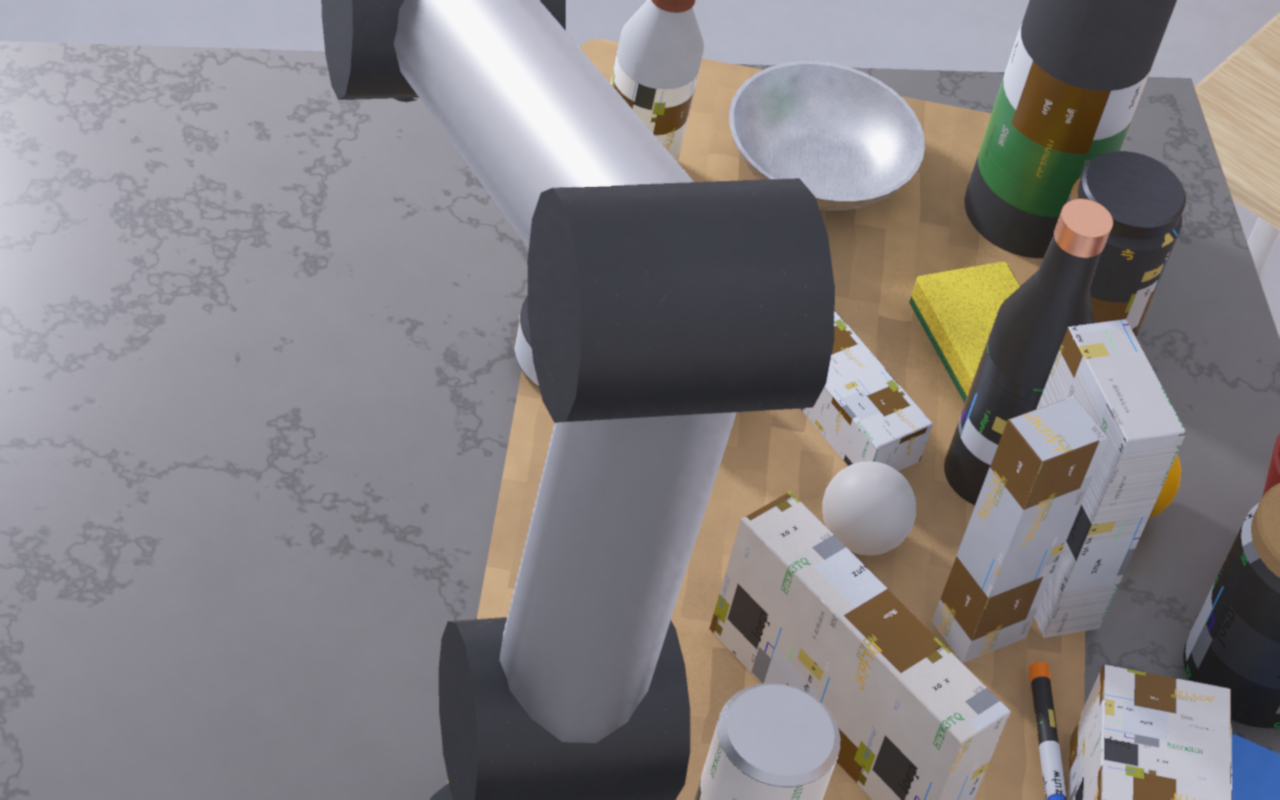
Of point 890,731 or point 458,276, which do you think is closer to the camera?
point 890,731

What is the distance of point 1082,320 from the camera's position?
1.811 meters

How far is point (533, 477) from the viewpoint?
1.880 metres

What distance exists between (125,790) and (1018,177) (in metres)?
0.723

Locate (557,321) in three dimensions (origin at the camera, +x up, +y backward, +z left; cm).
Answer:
(3.2, -127.9, 3.4)

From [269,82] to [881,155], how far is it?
0.416 metres

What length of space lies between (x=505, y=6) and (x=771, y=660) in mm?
484

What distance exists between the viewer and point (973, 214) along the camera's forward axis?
6.826 feet

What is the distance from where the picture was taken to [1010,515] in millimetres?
1742

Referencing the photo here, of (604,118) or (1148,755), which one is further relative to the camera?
(1148,755)

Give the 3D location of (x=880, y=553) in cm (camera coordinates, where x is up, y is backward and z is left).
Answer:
(-9.2, -186.2, -14.5)

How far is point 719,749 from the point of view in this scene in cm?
163.0

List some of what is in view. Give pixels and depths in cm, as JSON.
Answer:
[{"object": "box", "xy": [1119, 474], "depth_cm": 174.6}, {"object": "bottle", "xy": [1027, 343], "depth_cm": 181.5}]

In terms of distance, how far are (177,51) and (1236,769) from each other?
84.5 cm

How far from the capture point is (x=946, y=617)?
1.837 meters

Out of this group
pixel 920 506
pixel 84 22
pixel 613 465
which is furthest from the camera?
pixel 84 22

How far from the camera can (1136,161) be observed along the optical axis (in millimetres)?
1960

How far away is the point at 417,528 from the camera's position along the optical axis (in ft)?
6.046
